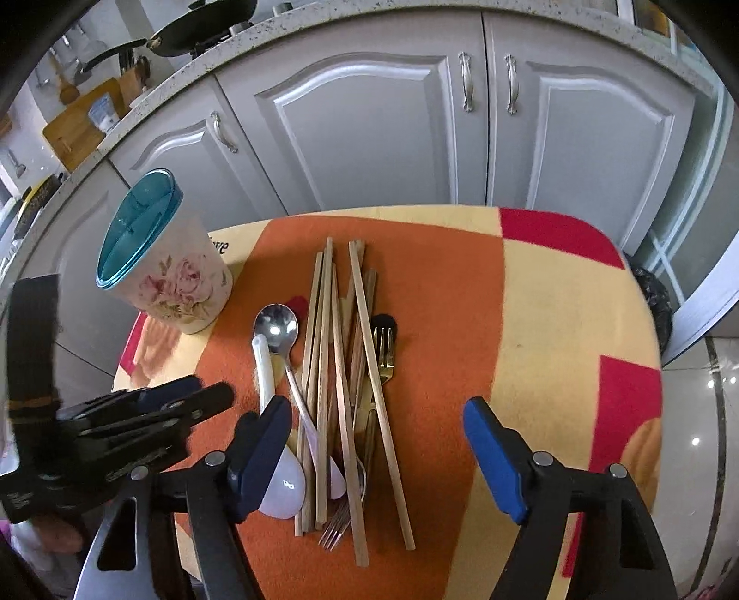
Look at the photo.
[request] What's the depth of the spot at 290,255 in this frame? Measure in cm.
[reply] ~27.7 cm
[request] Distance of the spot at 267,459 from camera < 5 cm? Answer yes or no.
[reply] no
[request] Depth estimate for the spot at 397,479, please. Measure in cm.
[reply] ~15.7 cm
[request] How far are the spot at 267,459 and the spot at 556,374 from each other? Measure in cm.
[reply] ~18.4 cm
